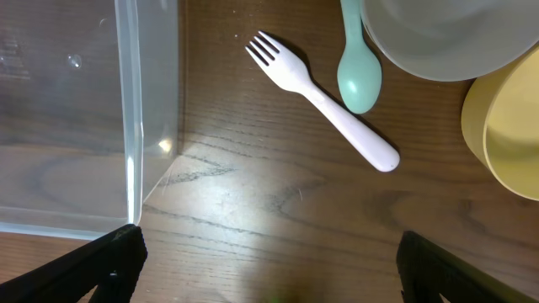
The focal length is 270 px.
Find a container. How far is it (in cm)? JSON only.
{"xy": [90, 67], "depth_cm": 22.3}
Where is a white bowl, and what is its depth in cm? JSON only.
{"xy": [453, 51], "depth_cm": 19.0}
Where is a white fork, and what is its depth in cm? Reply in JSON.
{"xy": [285, 68], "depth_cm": 20.8}
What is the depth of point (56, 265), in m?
0.063
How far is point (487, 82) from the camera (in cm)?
19.0
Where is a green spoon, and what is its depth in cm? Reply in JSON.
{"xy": [360, 70], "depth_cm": 20.7}
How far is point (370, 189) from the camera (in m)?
0.248
